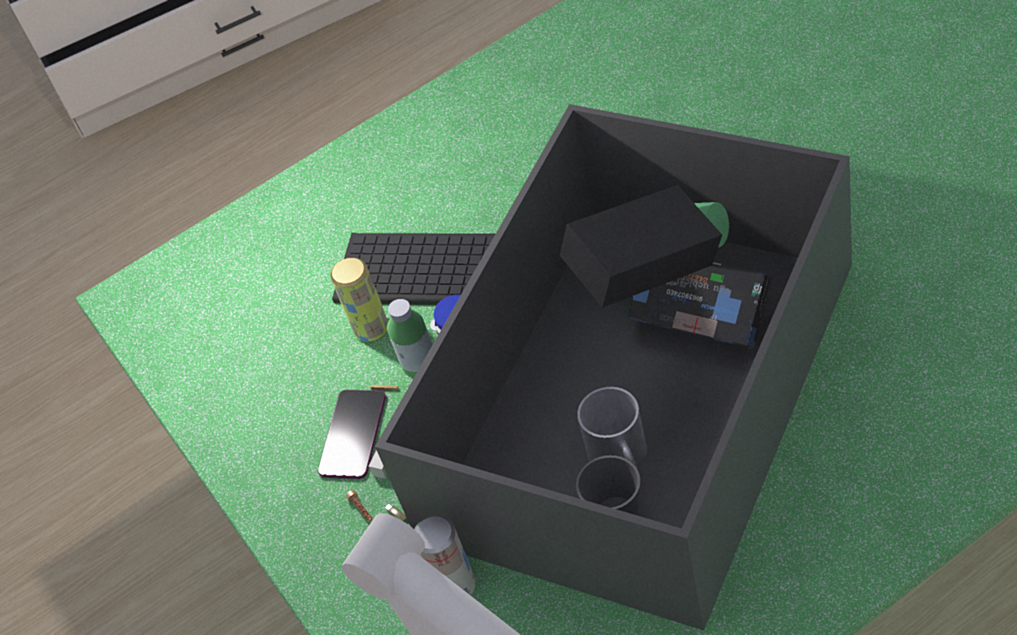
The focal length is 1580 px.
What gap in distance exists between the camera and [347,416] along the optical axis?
2208 millimetres

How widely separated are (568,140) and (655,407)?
394 millimetres

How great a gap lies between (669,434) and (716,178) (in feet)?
1.200

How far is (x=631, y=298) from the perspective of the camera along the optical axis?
7.393 ft

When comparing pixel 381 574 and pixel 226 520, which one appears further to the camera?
pixel 226 520

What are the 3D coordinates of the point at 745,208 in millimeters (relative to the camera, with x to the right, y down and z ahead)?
(331, -152, 2209)

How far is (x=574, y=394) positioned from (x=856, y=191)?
1.722ft

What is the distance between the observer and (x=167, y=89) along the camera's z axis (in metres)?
3.901

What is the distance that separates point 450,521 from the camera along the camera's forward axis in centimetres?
192.3

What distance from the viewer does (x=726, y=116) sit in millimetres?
2448

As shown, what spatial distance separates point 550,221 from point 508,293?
139 millimetres

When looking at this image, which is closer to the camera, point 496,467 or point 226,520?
point 496,467

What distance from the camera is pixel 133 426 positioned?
3.299 meters

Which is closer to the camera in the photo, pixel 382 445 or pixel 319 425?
pixel 382 445

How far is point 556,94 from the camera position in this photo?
2.547 m

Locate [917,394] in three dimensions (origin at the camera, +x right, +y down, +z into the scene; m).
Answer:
(0.534, 0.101, 2.070)

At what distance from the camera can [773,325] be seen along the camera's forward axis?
6.257 ft
